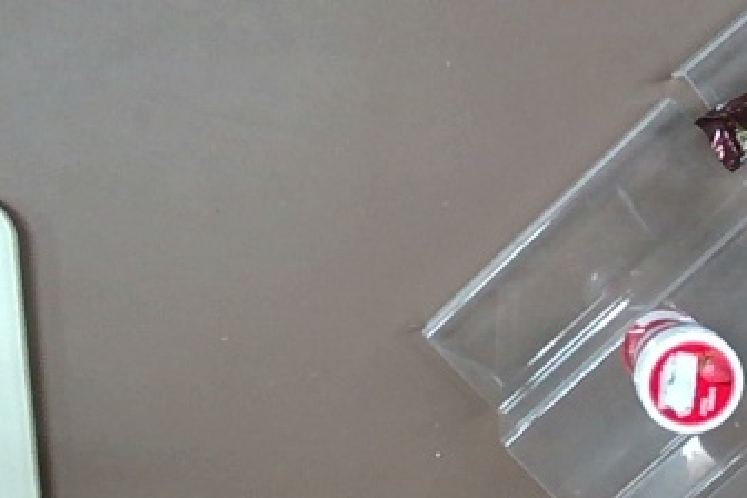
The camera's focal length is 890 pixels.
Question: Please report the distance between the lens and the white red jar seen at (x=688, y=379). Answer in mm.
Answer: 409 millimetres.

